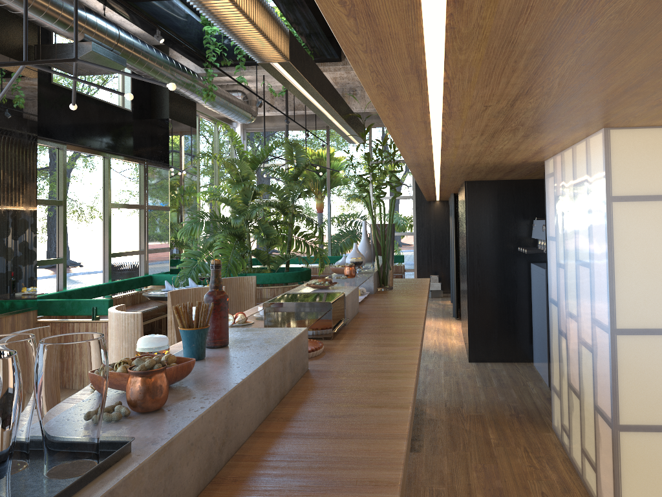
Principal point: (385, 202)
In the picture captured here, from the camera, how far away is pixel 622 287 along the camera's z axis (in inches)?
111

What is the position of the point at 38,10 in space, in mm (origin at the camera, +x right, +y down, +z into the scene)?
(-3132, -1733, 5171)

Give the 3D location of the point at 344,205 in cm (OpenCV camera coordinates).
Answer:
(-93, 7, 1301)

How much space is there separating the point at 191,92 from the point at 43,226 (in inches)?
110

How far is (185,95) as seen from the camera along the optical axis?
846 centimetres

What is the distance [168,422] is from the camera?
112 cm

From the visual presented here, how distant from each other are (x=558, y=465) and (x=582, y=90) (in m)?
2.70

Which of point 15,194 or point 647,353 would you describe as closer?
point 647,353

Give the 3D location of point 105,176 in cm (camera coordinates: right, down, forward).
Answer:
(-390, -36, 798)

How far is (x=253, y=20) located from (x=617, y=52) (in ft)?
4.11

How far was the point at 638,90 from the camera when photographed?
2.02 meters

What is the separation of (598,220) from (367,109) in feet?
31.4

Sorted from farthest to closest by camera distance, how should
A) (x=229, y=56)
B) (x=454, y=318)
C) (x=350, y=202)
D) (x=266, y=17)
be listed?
(x=350, y=202)
(x=454, y=318)
(x=229, y=56)
(x=266, y=17)

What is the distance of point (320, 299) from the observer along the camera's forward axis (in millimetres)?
2735

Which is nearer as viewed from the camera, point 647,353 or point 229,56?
point 647,353

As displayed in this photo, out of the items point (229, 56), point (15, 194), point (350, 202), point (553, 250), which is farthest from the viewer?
point (350, 202)

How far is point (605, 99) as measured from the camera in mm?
2170

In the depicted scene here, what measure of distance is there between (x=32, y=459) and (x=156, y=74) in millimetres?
7149

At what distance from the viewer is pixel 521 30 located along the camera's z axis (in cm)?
135

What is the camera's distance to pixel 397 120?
2.53 m

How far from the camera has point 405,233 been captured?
12794 millimetres

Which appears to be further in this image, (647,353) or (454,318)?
(454,318)

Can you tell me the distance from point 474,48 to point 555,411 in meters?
3.50
